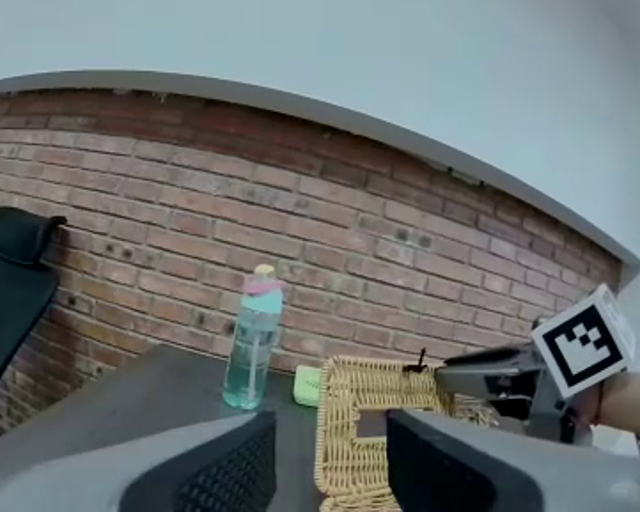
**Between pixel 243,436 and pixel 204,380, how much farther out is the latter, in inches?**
about 17.4 inches

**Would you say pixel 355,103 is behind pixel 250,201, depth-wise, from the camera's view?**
no

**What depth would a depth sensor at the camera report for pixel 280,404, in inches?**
about 19.8 inches

